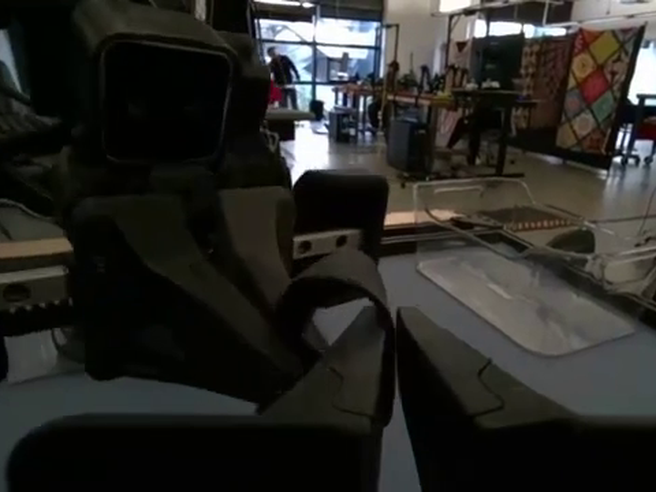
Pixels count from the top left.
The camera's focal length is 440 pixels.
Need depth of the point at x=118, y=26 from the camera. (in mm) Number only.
146
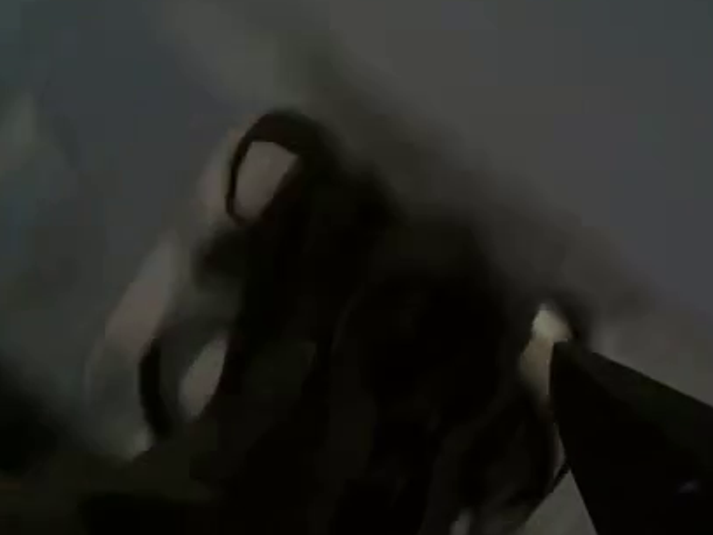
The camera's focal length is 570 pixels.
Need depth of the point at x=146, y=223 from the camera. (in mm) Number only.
223
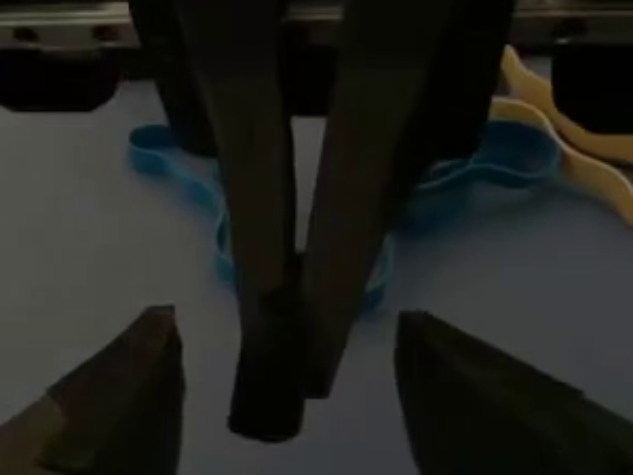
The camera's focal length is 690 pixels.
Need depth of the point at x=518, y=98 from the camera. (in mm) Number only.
379
